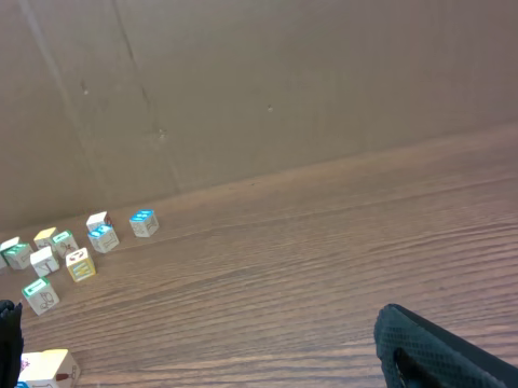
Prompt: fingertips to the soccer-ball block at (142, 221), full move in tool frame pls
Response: 0.101 m to the left / 0.187 m down / 0.388 m forward.

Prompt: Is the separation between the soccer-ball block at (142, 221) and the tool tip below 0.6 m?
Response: Yes.

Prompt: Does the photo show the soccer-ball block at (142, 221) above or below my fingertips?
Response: Above.

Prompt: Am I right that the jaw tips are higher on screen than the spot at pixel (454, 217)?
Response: No.

